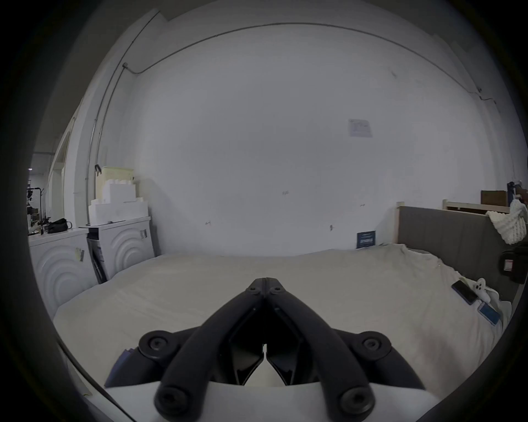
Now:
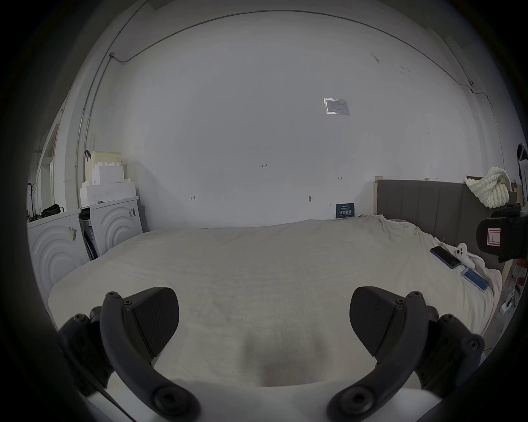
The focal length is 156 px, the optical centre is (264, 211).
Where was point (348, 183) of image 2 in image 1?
[370, 210]
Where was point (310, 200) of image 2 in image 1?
[332, 230]
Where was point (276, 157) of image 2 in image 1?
[297, 183]
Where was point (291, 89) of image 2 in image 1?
[312, 110]
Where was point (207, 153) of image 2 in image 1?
[224, 177]
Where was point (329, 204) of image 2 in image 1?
[351, 233]
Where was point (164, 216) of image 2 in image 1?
[177, 239]
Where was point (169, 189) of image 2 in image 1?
[183, 211]
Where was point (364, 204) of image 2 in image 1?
[385, 232]
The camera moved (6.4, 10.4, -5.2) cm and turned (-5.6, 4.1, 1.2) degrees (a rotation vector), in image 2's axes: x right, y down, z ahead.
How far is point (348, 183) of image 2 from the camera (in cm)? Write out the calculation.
Same point in image 1: (370, 210)
Lens distortion: too large to triangulate
Depth by eye: about 115.8 cm
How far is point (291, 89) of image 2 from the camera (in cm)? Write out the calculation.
Same point in image 1: (312, 110)
Lens distortion: too large to triangulate
Depth by eye: about 103.9 cm
